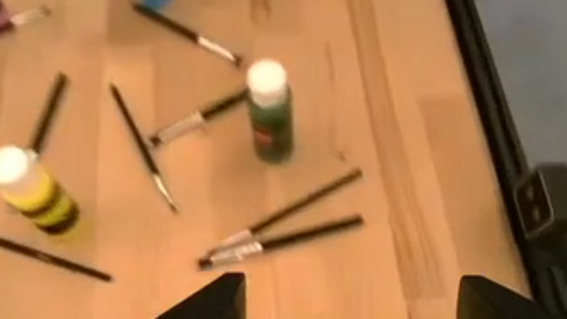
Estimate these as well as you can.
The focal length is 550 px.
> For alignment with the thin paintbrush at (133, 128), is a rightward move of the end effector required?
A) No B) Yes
A
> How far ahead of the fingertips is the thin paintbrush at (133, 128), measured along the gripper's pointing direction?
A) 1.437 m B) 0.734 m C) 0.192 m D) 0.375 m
D
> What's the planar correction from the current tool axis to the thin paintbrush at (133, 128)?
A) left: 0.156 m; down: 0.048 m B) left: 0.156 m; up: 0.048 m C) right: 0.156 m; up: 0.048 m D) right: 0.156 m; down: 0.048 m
A
